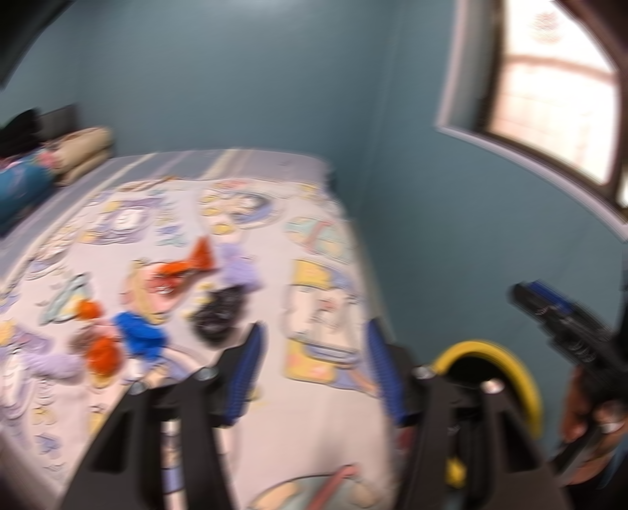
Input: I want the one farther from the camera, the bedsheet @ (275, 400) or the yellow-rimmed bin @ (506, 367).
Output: The yellow-rimmed bin.
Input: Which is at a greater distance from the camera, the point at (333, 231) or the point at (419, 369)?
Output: The point at (333, 231).
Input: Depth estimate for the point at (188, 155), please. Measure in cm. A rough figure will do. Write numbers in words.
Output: One hundred twenty-nine centimetres.
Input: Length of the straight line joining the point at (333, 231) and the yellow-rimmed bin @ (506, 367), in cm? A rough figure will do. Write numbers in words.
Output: Fifty-three centimetres.
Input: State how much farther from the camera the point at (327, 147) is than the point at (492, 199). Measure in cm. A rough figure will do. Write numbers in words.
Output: One hundred three centimetres.
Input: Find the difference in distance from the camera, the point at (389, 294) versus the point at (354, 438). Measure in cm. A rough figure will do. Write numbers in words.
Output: Eighty-five centimetres.
